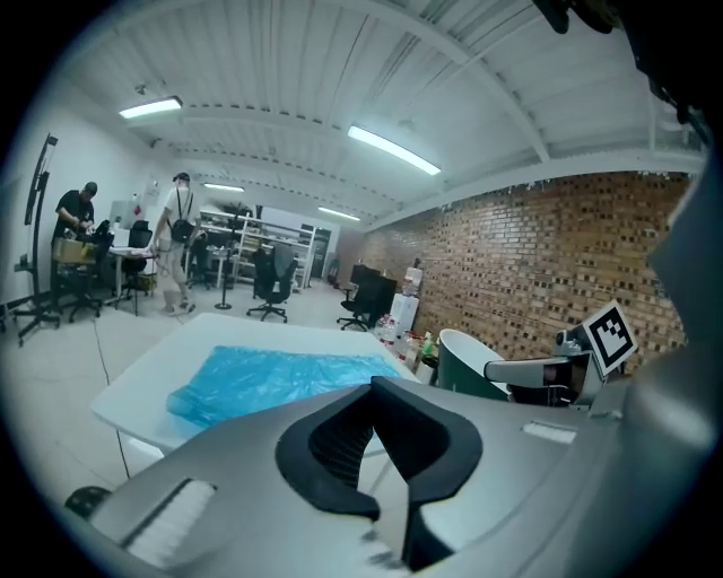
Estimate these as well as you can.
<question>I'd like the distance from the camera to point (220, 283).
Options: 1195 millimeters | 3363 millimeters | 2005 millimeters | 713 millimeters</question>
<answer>3363 millimeters</answer>
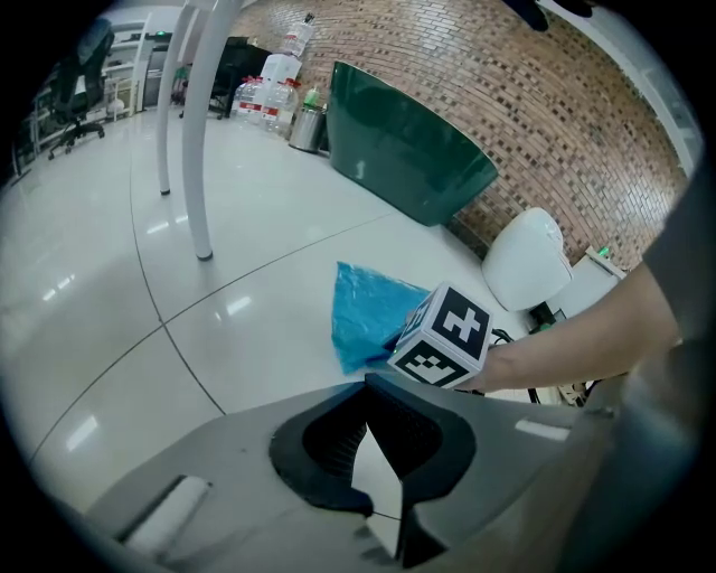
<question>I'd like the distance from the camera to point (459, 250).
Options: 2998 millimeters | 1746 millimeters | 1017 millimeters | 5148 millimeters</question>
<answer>1017 millimeters</answer>
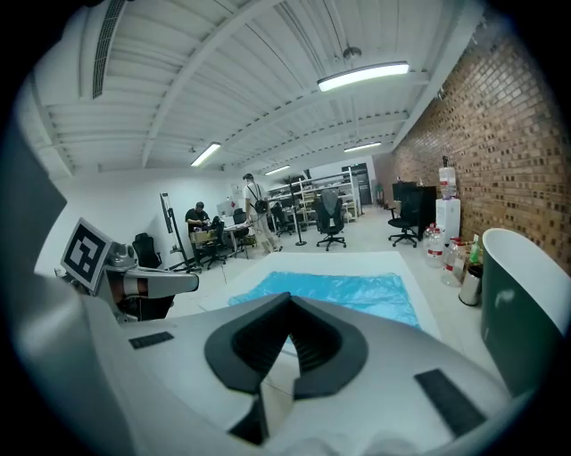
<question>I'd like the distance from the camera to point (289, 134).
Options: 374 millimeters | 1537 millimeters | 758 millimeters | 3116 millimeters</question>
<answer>3116 millimeters</answer>
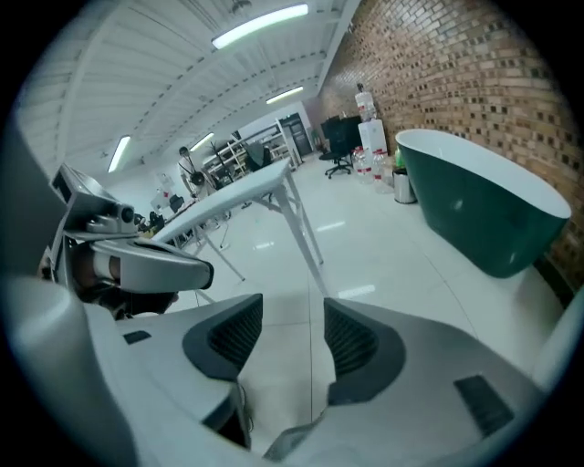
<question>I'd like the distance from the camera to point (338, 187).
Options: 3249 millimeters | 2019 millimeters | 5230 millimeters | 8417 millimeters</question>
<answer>2019 millimeters</answer>
